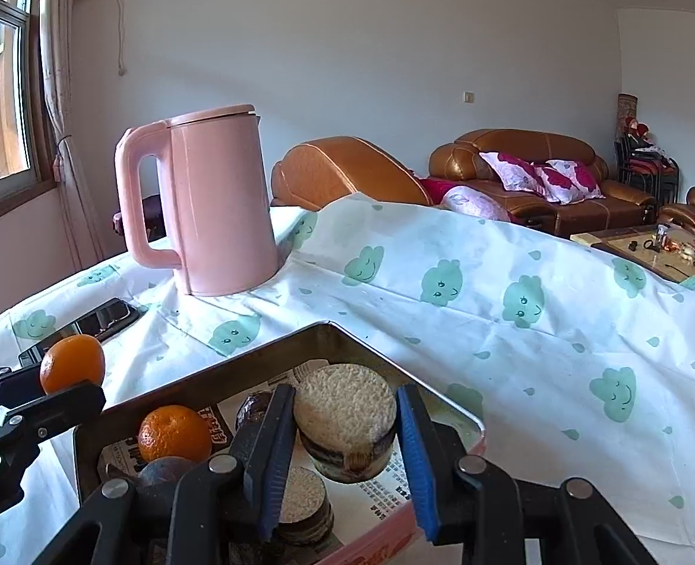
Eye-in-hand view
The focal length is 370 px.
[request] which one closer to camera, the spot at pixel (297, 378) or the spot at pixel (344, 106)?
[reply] Measured from the camera, the closer of the spot at pixel (297, 378) and the spot at pixel (344, 106) is the spot at pixel (297, 378).
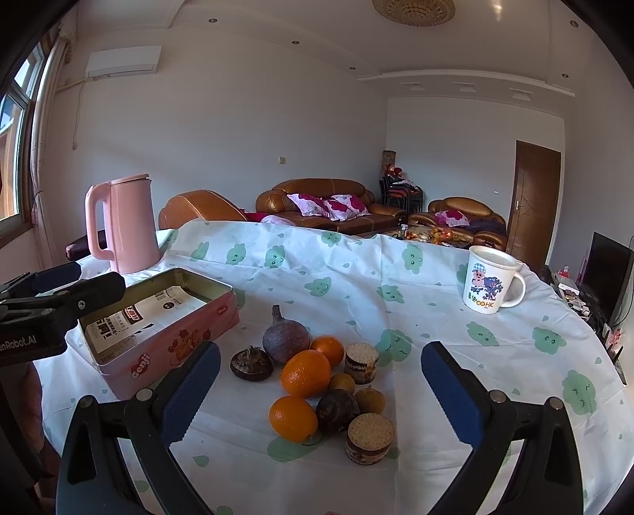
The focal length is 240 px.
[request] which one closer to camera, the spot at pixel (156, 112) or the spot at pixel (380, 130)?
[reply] Measured from the camera, the closer of the spot at pixel (156, 112) and the spot at pixel (380, 130) is the spot at pixel (156, 112).
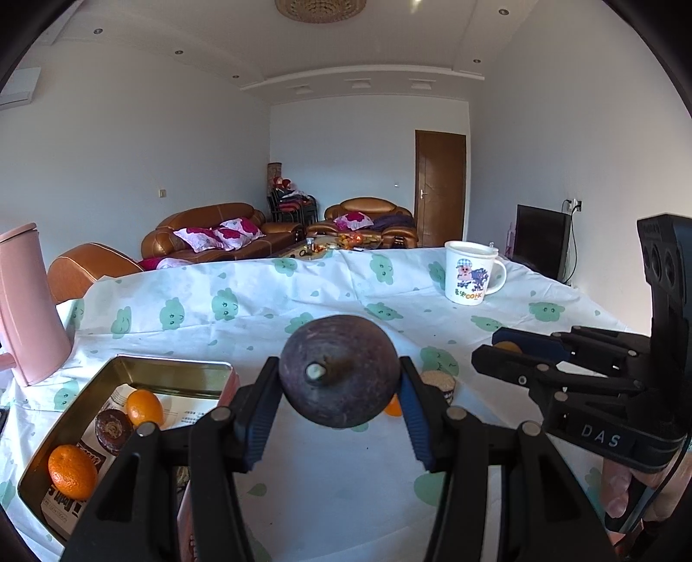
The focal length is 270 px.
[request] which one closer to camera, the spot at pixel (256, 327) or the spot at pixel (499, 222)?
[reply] Measured from the camera, the closer of the spot at pixel (256, 327) and the spot at pixel (499, 222) is the spot at pixel (256, 327).
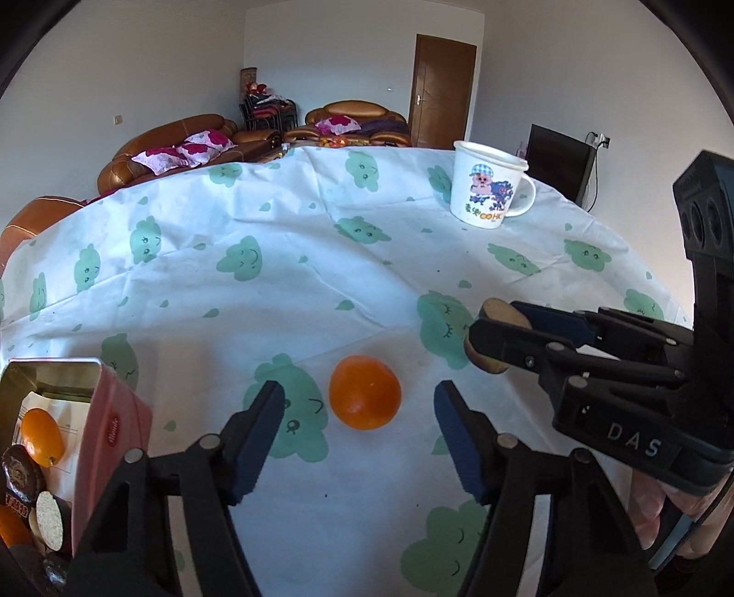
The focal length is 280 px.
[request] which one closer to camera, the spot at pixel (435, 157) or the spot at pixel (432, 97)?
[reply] Measured from the camera, the closer of the spot at pixel (435, 157) and the spot at pixel (432, 97) is the spot at pixel (435, 157).
